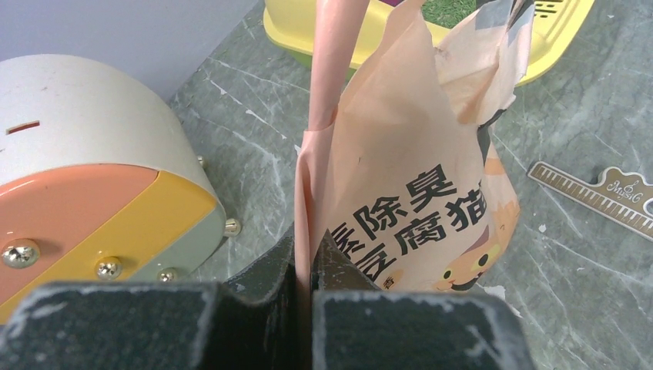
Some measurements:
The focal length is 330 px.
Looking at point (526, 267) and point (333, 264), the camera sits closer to point (333, 264).
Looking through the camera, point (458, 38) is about 15 cm away.
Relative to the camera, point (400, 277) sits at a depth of 20 cm.
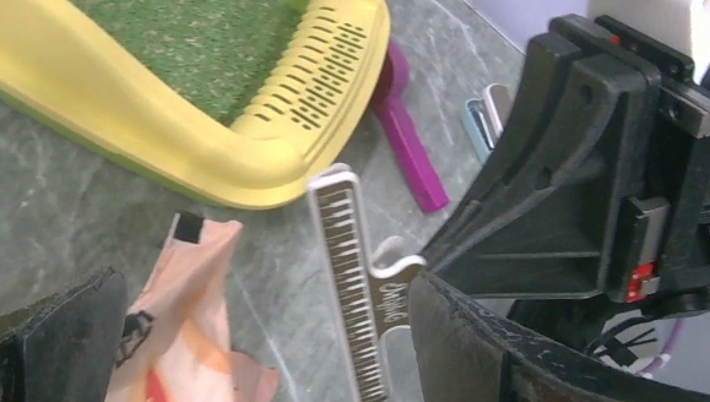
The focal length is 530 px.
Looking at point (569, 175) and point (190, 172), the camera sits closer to point (569, 175).
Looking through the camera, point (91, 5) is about 42 cm away.
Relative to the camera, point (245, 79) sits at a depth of 46 cm.
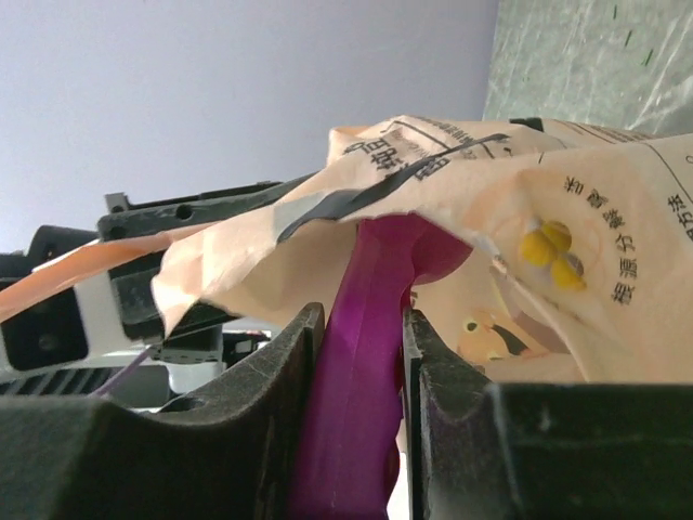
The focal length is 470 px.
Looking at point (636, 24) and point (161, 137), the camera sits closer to point (636, 24).
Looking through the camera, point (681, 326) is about 11 cm away.
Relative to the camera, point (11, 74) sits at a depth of 67 cm.
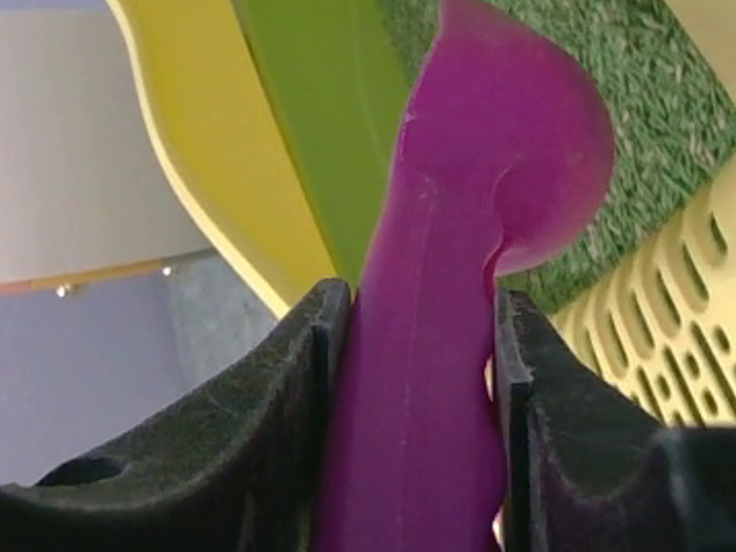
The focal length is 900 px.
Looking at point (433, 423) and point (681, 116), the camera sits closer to point (433, 423).
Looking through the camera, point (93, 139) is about 58 cm away.
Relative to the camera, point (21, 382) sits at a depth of 95 cm.
